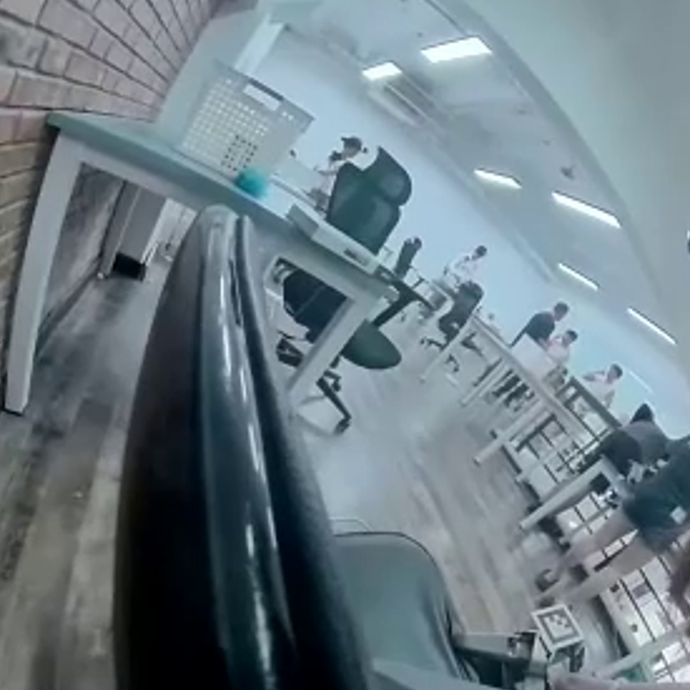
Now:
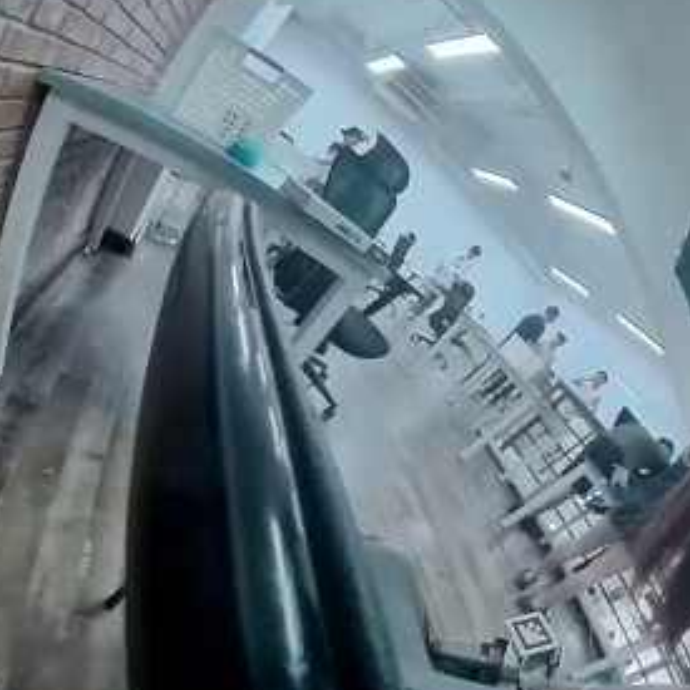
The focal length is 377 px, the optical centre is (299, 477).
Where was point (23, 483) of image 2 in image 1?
[53, 507]
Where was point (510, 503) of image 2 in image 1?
[528, 503]
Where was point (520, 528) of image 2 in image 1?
[539, 528]
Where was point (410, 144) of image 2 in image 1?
[410, 149]
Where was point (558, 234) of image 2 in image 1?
[563, 230]
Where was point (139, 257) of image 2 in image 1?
[150, 279]
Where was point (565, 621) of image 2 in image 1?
[588, 619]
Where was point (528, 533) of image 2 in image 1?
[547, 533]
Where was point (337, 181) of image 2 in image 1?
[341, 192]
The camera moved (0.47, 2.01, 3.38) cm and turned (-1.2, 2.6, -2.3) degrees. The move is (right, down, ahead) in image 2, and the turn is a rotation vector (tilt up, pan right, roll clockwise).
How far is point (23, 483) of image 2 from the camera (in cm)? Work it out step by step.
In image 1: (53, 507)
Lens distortion: too large to triangulate
Depth ≈ 75.3 cm
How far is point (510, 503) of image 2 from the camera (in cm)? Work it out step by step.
In image 1: (528, 503)
Lens distortion: too large to triangulate
Depth ≈ 296.1 cm
